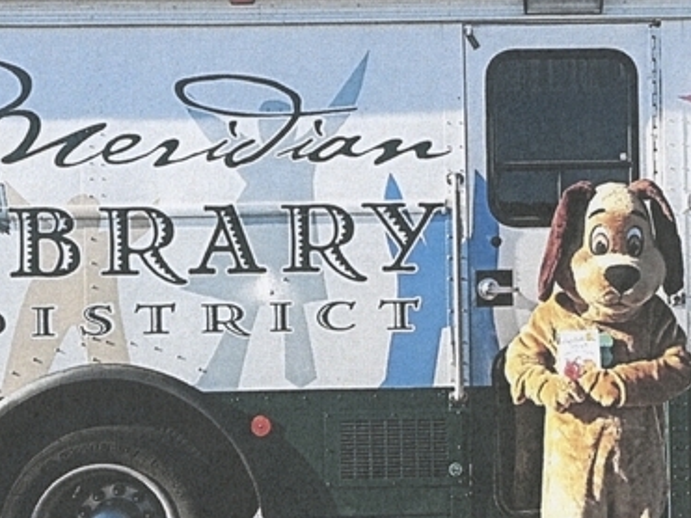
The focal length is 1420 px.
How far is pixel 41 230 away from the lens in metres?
5.67

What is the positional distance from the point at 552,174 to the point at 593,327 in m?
0.75

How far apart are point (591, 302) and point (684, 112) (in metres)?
1.00

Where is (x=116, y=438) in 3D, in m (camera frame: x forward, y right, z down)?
(5.63, -0.91, 0.71)

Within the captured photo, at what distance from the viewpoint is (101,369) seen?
560cm

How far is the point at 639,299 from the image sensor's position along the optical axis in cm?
522

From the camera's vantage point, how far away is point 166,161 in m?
5.70

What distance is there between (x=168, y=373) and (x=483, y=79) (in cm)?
172

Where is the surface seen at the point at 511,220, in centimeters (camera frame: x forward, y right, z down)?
(568, 66, -15)

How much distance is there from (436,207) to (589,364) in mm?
949

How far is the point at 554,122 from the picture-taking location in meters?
5.72

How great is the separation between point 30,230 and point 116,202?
35 centimetres

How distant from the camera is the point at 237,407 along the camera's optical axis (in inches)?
223

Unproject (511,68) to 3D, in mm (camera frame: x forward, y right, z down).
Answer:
(5726, 667, -767)

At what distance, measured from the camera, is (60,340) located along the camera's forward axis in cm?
564

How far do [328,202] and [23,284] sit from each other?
1246mm

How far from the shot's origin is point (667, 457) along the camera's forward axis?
5625 millimetres

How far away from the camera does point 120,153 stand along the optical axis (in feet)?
18.7
